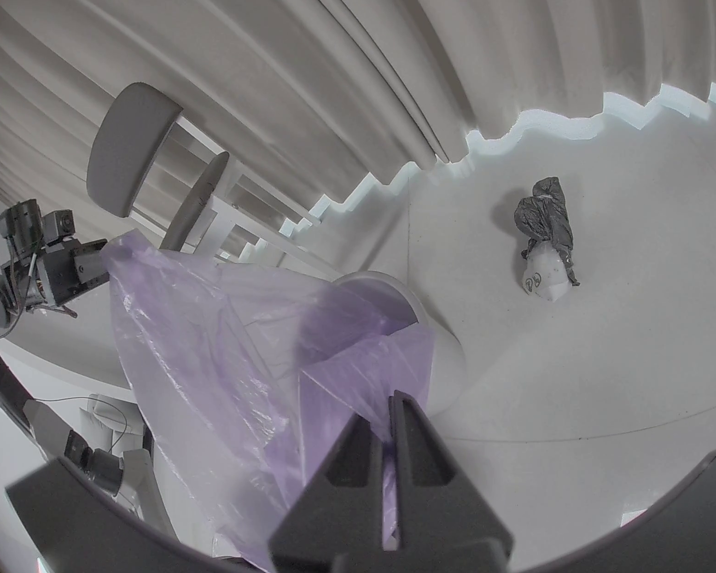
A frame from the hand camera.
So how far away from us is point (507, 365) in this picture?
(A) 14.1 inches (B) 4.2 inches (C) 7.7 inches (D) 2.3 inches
A
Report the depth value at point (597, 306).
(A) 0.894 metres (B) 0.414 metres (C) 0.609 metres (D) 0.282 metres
D
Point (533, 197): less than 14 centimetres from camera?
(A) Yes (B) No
B
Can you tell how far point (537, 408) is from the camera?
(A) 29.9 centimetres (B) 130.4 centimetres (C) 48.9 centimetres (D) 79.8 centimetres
A
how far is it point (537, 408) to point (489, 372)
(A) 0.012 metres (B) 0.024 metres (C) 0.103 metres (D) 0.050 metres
C
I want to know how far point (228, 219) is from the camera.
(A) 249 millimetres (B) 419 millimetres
B
